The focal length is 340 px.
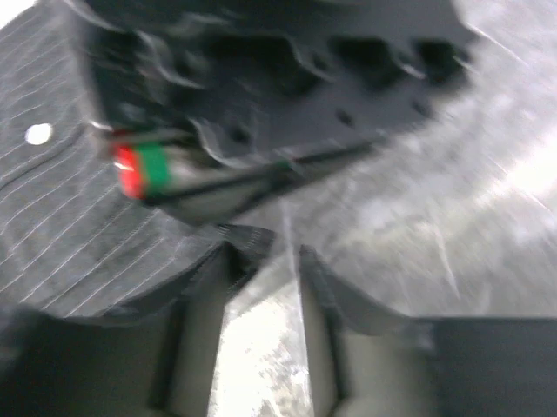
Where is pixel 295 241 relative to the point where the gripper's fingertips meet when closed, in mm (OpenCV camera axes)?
(16, -1, 37)

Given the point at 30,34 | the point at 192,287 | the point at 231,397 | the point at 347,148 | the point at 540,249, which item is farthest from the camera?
the point at 30,34

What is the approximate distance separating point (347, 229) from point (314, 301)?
98 mm

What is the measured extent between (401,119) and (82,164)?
0.608 feet

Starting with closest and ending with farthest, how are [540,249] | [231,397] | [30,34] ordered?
[540,249]
[231,397]
[30,34]

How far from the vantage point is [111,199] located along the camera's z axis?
0.187m

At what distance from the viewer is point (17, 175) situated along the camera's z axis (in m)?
0.202

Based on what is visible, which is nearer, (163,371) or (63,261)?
(163,371)

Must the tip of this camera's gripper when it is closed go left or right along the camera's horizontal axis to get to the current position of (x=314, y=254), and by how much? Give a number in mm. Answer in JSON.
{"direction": "right", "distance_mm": 20}

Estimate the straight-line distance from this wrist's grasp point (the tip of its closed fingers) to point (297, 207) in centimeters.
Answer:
4.6

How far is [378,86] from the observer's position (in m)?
0.062

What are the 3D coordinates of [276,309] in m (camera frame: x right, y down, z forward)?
(0.000, 0.054, 0.186)

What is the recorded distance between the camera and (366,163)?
18.0cm

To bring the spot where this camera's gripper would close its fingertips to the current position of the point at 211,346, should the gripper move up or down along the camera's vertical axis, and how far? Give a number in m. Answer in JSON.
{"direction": "down", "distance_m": 0.026}

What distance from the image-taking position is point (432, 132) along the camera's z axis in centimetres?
17.2

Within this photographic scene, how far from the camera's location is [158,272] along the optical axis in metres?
0.182

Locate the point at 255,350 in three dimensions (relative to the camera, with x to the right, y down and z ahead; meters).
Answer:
(-0.012, 0.077, 0.187)

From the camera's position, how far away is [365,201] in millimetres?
178

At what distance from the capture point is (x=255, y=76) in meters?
0.050

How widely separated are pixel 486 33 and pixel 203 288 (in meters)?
0.183

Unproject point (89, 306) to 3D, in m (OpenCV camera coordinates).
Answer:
(-0.105, 0.053, 0.188)

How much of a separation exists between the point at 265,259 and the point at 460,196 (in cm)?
10.5

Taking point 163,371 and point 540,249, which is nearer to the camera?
point 163,371

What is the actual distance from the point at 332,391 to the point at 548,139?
6.46 inches

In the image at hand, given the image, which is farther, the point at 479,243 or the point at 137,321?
the point at 479,243

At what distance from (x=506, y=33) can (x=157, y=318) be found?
20.1 centimetres

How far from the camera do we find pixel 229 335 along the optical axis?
0.629 feet
